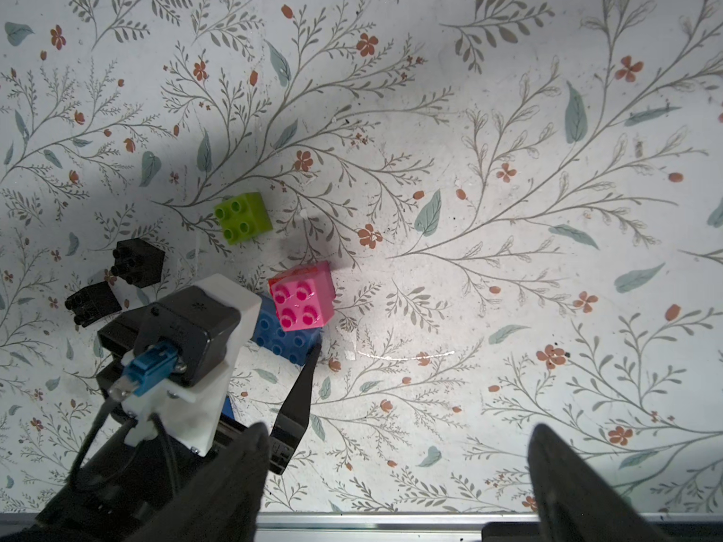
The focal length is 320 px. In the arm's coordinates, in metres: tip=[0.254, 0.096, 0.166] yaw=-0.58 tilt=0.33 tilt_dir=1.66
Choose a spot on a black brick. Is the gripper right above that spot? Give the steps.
Black brick: at (135, 262)
Going straight down, the gripper lands at: (448, 286)
Gap right in the image ≈ -0.273 m
Gap up in the image ≈ 0.009 m
Image right, in the arm's axes = (cos(yaw), sin(yaw)) = (cos(-0.58), sin(-0.58)) = (0.836, -0.548)
Image up, in the arm's axes = (-sin(yaw), cos(yaw)) = (0.548, 0.836)
Move = gap right × image right + gap up × image up = -0.273 × (0.836, -0.548) + 0.009 × (0.548, 0.836) = (-0.223, 0.157) m
New position = tip + move = (0.254, 0.096) + (-0.223, 0.157) = (0.031, 0.253) m
Distance to move = √((-0.223)² + 0.157²) = 0.273 m
Lined up (within 0.02 m)? 0.273 ≥ 0.02, so no
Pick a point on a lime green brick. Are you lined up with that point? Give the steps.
Lime green brick: at (242, 217)
Going straight down, the gripper lands at: (448, 286)
Gap right in the image ≈ -0.162 m
Gap up in the image ≈ 0.048 m
Image right, in the arm's axes = (cos(yaw), sin(yaw)) = (cos(-0.58), sin(-0.58)) = (0.836, -0.548)
Image up, in the arm's axes = (-sin(yaw), cos(yaw)) = (0.548, 0.836)
Move = gap right × image right + gap up × image up = -0.162 × (0.836, -0.548) + 0.048 × (0.548, 0.836) = (-0.109, 0.129) m
New position = tip + move = (0.254, 0.096) + (-0.109, 0.129) = (0.145, 0.225) m
Distance to move = √((-0.109)² + 0.129²) = 0.169 m
Lined up (within 0.02 m)? 0.169 ≥ 0.02, so no
